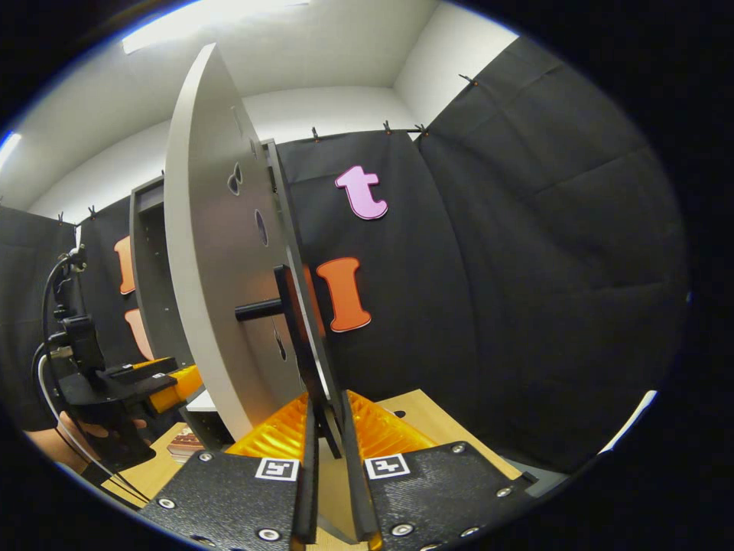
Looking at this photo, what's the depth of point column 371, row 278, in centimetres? Point column 371, row 278 sits about 72.9 cm away.
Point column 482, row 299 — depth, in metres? Approximately 0.745 m.
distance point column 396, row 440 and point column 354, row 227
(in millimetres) Somewhere around 692 mm.
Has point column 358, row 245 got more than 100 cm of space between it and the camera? no
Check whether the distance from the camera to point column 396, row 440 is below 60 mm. no
